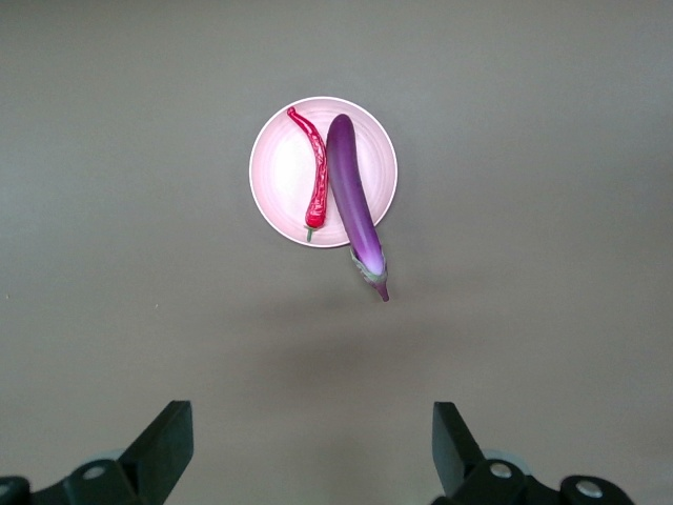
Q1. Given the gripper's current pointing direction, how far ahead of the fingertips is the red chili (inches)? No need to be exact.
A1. 16

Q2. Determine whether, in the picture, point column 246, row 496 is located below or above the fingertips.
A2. below

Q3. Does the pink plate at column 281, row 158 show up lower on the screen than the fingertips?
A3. no

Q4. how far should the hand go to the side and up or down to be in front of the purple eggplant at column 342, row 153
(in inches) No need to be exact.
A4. 1 right, 6 up

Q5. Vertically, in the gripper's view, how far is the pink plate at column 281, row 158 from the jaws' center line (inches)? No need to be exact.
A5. 6 up

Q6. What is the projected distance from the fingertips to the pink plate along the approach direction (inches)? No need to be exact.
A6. 16

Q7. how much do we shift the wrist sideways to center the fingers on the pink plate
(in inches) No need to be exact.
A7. 3 left

